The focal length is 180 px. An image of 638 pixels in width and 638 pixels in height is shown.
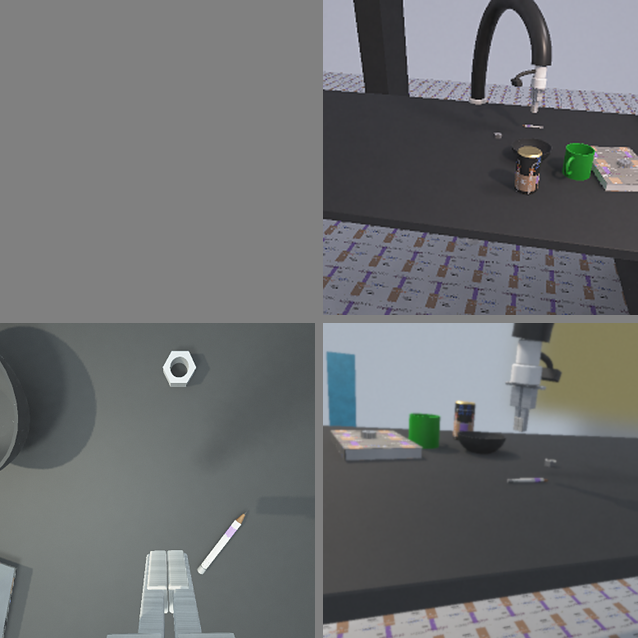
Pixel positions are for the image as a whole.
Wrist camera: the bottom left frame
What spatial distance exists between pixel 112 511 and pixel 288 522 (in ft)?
0.66

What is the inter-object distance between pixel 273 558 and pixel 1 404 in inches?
13.68

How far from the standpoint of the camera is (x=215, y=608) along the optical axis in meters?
0.24

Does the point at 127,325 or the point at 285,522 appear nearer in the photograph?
the point at 127,325

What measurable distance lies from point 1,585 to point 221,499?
29.0 centimetres

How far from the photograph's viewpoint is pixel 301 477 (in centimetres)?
19.0

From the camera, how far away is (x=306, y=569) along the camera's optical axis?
21.4 centimetres

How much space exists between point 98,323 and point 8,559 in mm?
299

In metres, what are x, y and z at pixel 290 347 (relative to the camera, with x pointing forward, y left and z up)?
(0.165, -0.121, 0.121)

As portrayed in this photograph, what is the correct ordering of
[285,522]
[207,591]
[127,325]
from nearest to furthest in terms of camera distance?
1. [127,325]
2. [285,522]
3. [207,591]

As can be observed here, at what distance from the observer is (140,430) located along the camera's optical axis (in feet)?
0.63

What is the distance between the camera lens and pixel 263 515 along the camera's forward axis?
20.3 cm

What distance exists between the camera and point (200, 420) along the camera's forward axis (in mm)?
185

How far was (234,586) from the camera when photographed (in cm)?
22.6

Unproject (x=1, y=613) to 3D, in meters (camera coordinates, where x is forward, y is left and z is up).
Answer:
(0.252, 0.214, -0.183)

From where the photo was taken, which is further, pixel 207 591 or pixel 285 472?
pixel 207 591

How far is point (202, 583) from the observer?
0.750 ft
